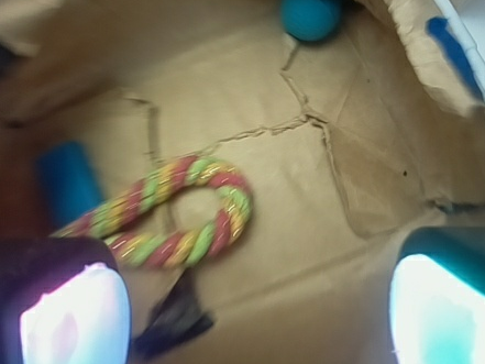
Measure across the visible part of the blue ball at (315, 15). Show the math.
Physical span ≈ 4.0 cm
Edge pixels: (280, 10), (340, 20)
Span in the image = √((340 - 280)² + (20 - 10)²) = 61 px
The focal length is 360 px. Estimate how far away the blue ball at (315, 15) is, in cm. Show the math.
Distance from the camera = focal length · physical span / span in the image = 360 · 4.0 / 61 = 23.6 cm
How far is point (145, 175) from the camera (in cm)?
23.2
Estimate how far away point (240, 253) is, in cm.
21.7
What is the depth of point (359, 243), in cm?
21.7
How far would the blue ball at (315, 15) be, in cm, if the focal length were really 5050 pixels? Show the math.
Distance from the camera = focal length · physical span / span in the image = 5050 · 4.0 / 61 = 331.1 cm
